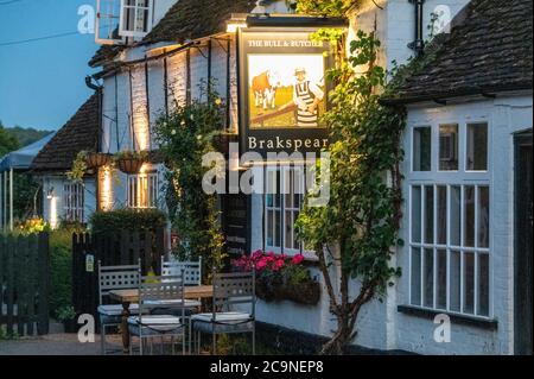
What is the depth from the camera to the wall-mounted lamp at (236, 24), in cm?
1433.6
